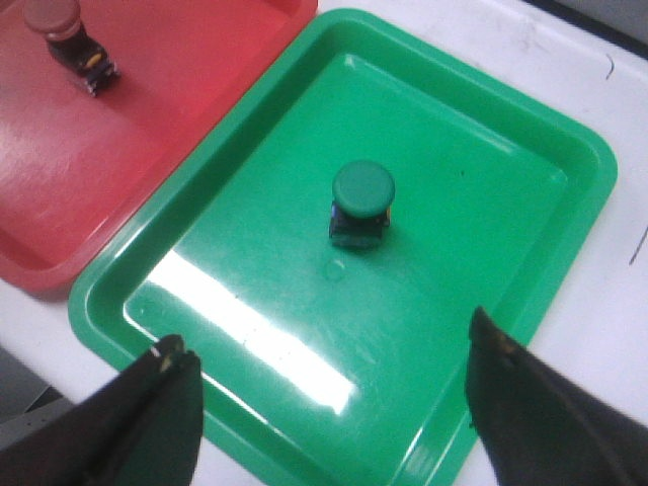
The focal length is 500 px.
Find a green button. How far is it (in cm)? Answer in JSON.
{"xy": [362, 184], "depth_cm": 29.4}
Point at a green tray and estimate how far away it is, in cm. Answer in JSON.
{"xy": [331, 348], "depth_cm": 33.2}
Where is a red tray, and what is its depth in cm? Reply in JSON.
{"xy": [84, 157], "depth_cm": 37.8}
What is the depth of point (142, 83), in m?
0.40
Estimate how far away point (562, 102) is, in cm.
41.3
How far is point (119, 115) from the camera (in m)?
0.39
